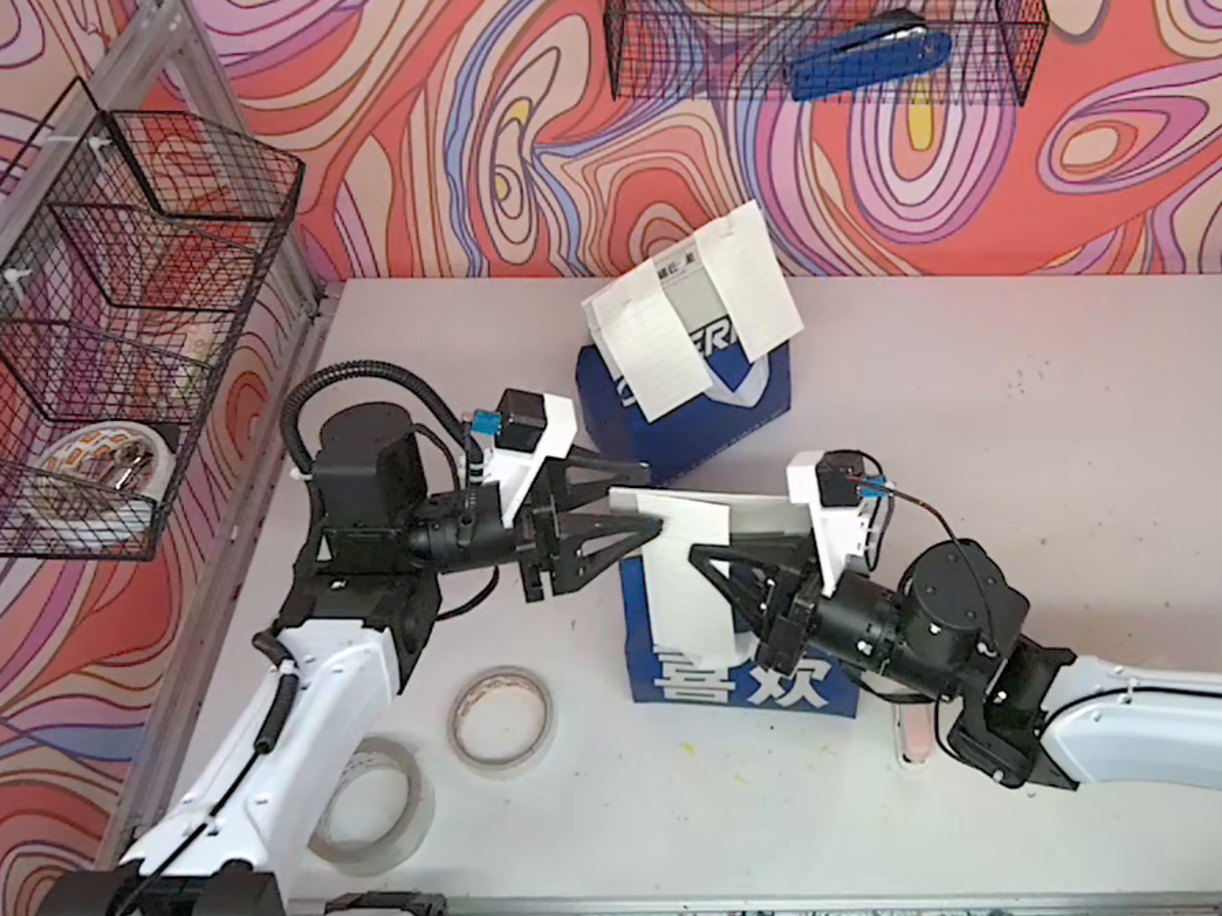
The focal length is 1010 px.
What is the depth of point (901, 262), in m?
1.251
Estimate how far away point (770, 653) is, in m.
0.667
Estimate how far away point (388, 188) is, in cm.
114.7
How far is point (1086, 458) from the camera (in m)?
1.062
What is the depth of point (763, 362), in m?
0.979
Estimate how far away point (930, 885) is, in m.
0.806
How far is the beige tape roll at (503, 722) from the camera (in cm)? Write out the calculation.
Opposite edges: (446, 722), (560, 722)
True size ≈ 10.2 cm
Apparent size = 560 − 446 = 114 px
Depth = focal length × true size / apparent size = 1010 × 10.2 / 114 = 90.4 cm
